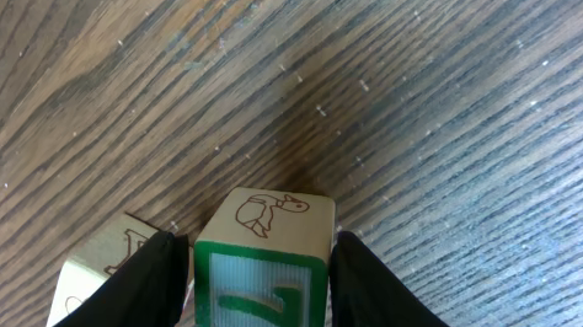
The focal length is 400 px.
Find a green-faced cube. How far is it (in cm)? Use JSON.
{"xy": [266, 236], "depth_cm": 9.0}
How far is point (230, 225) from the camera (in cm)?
9.5
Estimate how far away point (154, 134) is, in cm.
12.1
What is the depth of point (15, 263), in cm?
14.9
